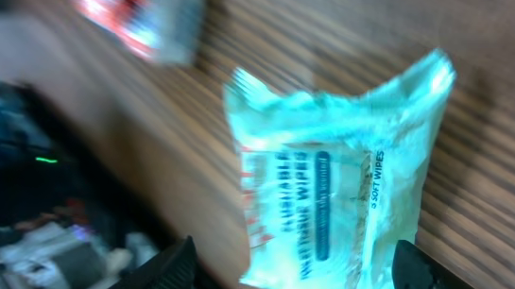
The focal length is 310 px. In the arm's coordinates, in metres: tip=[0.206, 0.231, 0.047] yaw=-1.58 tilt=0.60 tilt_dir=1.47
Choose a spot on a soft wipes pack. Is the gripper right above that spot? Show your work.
Soft wipes pack: at (324, 190)
Spot straight below the gripper: (326, 220)
Gap right in the image: about -0.001 m
Gap up in the image: about 0.013 m
Image right, in the arm's axes = (cos(yaw), sin(yaw)) = (cos(-1.58), sin(-1.58)) = (-0.009, -1.000)
Image up, in the arm's axes = (-sin(yaw), cos(yaw)) = (1.000, -0.009)
Move = gap right * image right + gap up * image up = -0.001 * (-0.009, -1.000) + 0.013 * (1.000, -0.009) = (0.013, 0.001) m
Goal = tip + move = (0.206, 0.231) + (0.013, 0.001) = (0.219, 0.232) m
Distance to move = sqrt(0.013^2 + 0.001^2) = 0.013 m
Lined up (within 0.02 m)? 0.013 < 0.02, so yes
